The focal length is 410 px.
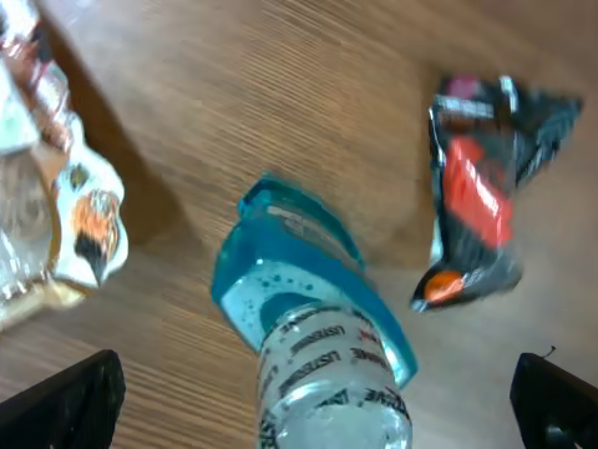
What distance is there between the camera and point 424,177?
0.242m

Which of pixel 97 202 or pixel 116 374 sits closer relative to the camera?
pixel 116 374

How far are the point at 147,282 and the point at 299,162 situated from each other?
0.385ft

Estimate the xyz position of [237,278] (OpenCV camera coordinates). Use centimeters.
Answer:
(-1.7, 1.5, 11.3)

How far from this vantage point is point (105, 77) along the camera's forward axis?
0.726ft

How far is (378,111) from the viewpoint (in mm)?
231

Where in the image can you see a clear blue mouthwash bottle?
[315,349]

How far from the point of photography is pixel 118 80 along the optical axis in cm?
22.2

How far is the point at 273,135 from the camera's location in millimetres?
232

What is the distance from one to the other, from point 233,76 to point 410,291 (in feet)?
0.553

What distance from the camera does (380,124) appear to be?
233mm

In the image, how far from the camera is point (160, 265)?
9.74 inches

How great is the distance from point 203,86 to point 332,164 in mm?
83

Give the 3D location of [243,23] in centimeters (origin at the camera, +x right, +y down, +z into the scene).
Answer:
(-2.9, -10.8, 21.7)

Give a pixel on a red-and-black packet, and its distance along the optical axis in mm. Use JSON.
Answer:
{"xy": [490, 187], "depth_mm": 214}

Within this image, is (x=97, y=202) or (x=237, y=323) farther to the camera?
(x=97, y=202)

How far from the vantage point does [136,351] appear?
261 millimetres

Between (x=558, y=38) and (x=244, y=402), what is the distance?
0.979 feet
